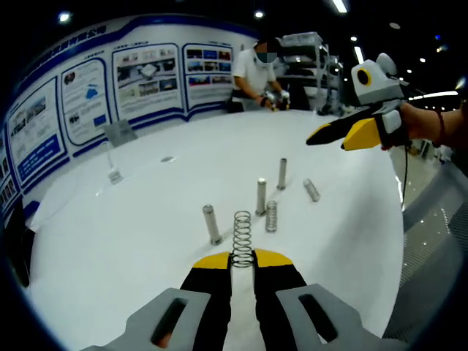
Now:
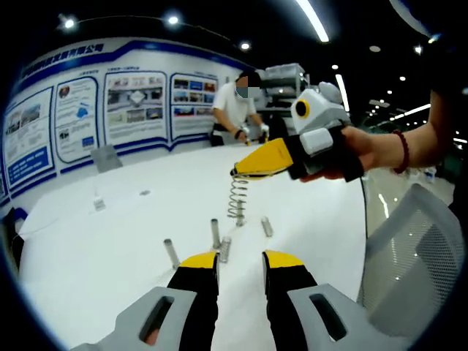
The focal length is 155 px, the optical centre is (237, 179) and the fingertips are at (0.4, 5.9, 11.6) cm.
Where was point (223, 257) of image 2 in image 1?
[270, 225]
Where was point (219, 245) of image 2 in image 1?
[263, 212]
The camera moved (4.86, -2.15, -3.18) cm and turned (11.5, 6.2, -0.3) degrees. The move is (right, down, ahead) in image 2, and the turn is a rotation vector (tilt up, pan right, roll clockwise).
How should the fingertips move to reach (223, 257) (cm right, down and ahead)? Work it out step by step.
In image 1: (270, 225)
Lens distortion: too large to triangulate
Depth by eye ≈ 22.6 cm
Right of the camera ≈ -2.3 cm
Down from the camera ≈ 12.5 cm
From the fingertips = (right, down, depth) - fingertips = (-2.3, 12.5, 22.6) - (0.4, 5.9, 11.6) = (-2.7, 6.6, 11.0) cm
If I closed now, would that point be between the fingertips? no
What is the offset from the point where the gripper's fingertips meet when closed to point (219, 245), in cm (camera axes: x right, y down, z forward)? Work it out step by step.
In image 1: (263, 212)
Lens distortion: too large to triangulate
Depth by eye ≈ 25.1 cm
Right of the camera ≈ -3.2 cm
Down from the camera ≈ 11.5 cm
From the fingertips = (right, down, depth) - fingertips = (-3.2, 11.5, 25.1) - (0.4, 5.9, 11.6) = (-3.6, 5.6, 13.5) cm
If I closed now, would that point be between the fingertips? no
